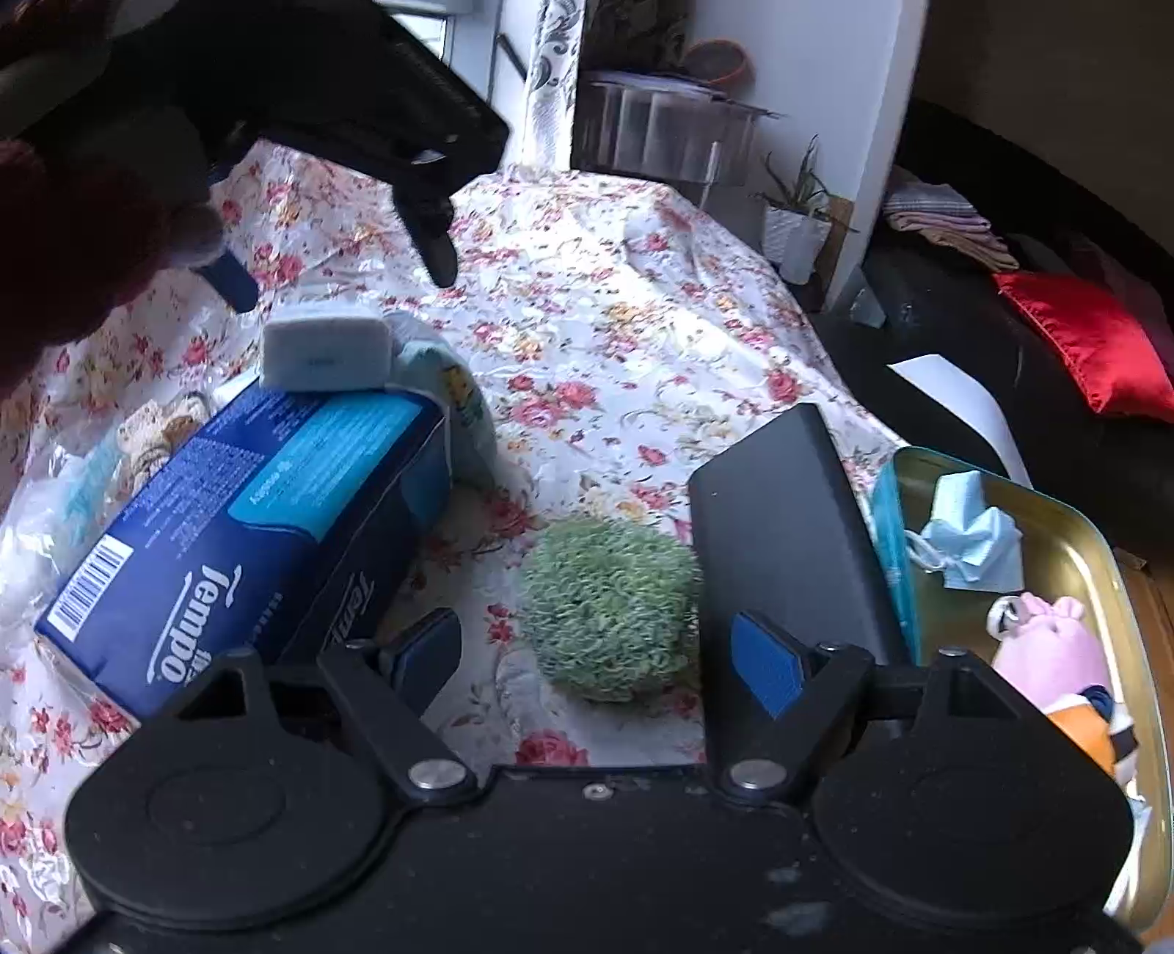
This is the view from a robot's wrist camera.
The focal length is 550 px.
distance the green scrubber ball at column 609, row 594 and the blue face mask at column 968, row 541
19.5 cm
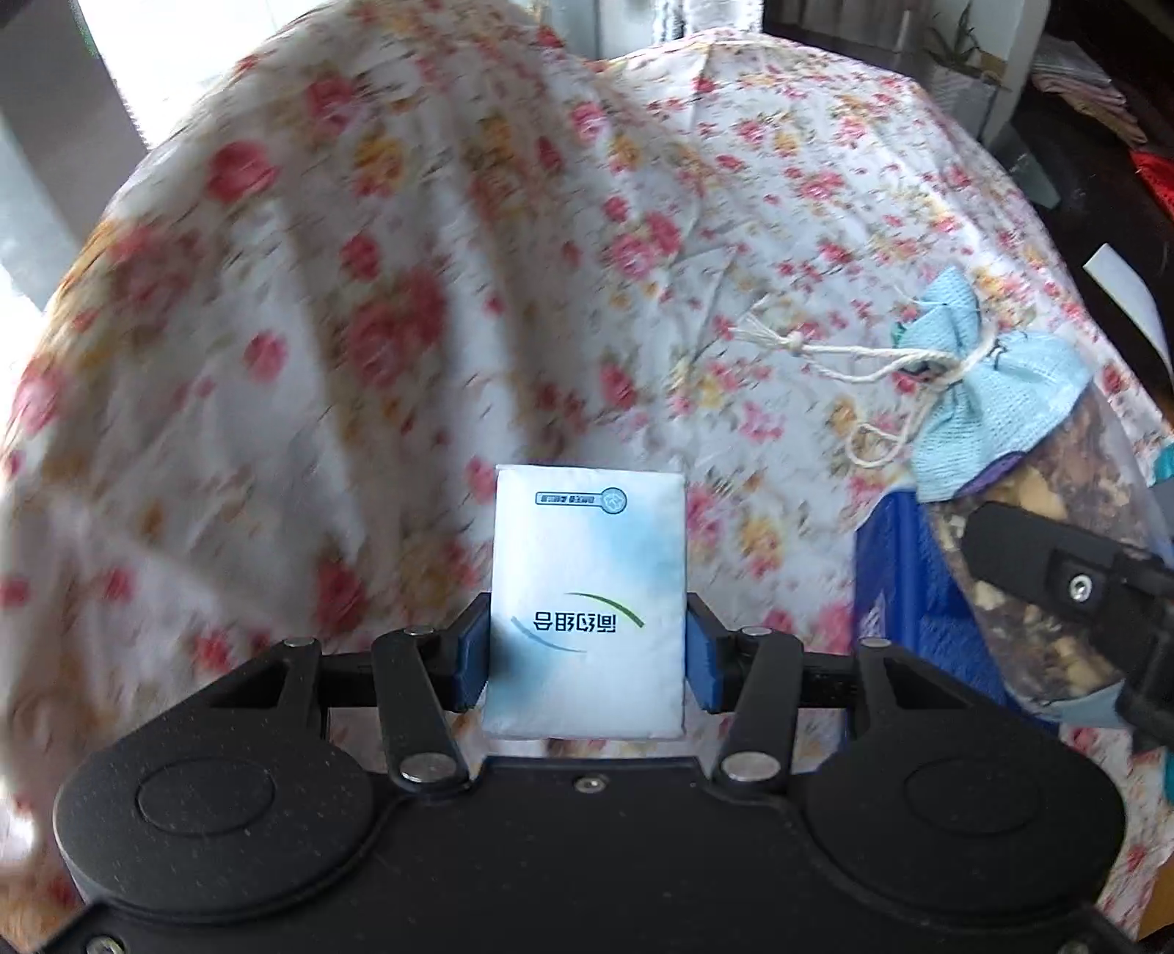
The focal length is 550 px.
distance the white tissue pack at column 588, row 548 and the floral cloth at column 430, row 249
12.5 cm
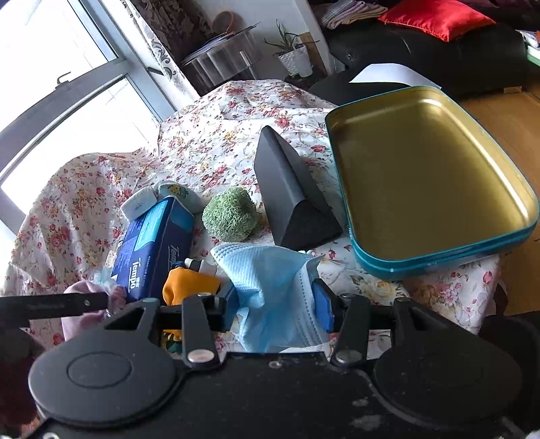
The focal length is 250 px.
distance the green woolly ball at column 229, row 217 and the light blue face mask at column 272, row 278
12.7 cm
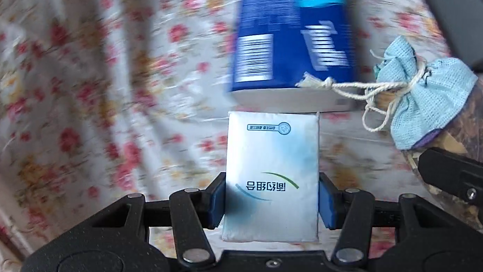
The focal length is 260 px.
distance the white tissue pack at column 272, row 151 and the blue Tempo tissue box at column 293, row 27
10.4 cm
